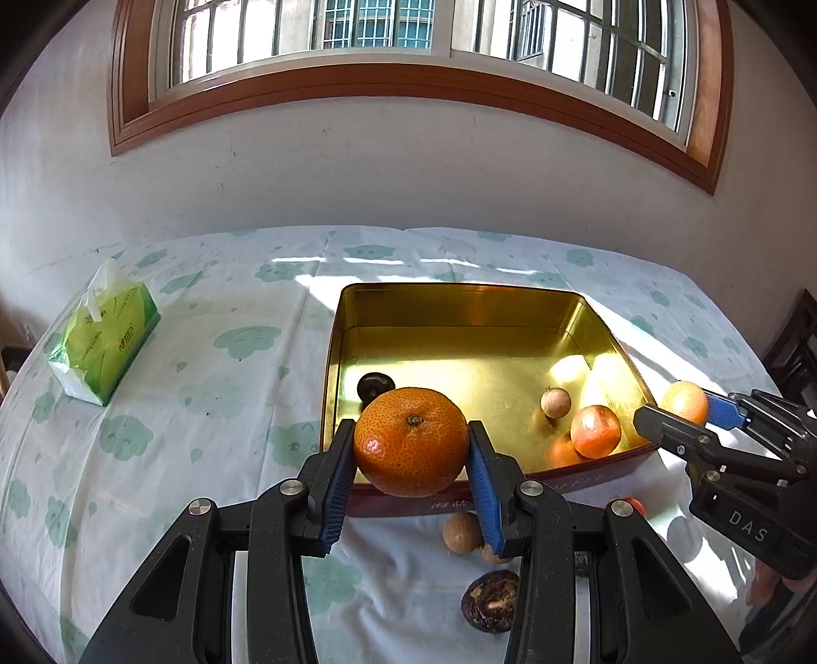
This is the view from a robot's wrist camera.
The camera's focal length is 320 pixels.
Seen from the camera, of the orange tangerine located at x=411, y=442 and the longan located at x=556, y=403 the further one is the longan.
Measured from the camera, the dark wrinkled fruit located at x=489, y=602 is 0.116 m away.
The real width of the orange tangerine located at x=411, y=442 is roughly 0.038 m.
